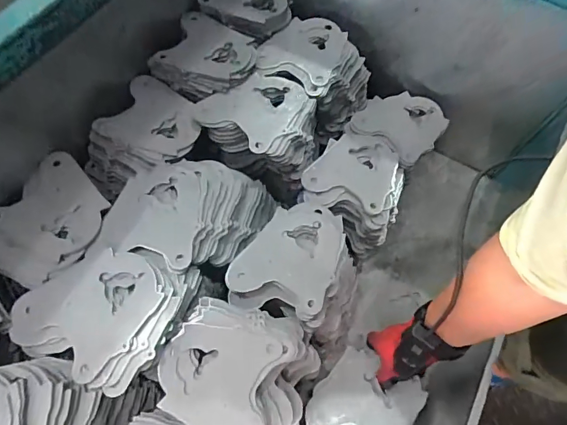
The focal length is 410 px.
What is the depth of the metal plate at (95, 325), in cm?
49.3
